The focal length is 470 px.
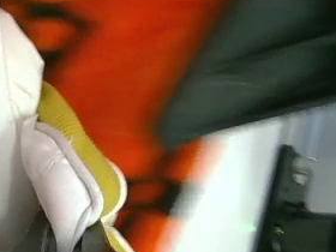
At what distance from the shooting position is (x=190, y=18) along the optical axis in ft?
0.550

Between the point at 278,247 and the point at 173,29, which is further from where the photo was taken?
the point at 278,247

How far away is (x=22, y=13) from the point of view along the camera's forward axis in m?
0.170

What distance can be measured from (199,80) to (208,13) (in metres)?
0.022

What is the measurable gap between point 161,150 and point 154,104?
18mm

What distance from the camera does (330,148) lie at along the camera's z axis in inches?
25.11

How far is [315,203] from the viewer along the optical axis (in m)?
0.582

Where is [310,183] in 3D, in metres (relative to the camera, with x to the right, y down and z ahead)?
(0.161, 0.067, 0.565)

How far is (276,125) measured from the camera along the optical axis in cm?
52.5

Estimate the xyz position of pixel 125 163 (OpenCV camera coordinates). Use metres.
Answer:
(-0.017, 0.015, 0.180)

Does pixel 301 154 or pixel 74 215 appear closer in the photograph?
pixel 74 215

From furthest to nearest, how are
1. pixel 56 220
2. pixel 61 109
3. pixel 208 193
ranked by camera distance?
1. pixel 208 193
2. pixel 61 109
3. pixel 56 220

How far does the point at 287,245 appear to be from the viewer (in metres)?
0.475

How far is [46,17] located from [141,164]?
6.5cm

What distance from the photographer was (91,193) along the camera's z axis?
5.13 inches

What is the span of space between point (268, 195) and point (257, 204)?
0.083 ft

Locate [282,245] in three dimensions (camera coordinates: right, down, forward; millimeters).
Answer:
(112, 119, 479)

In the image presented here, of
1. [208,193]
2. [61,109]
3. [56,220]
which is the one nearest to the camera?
[56,220]

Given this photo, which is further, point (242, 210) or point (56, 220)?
point (242, 210)

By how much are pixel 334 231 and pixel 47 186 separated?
38.7 centimetres

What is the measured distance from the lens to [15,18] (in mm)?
171

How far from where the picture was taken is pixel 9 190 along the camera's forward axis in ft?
0.465
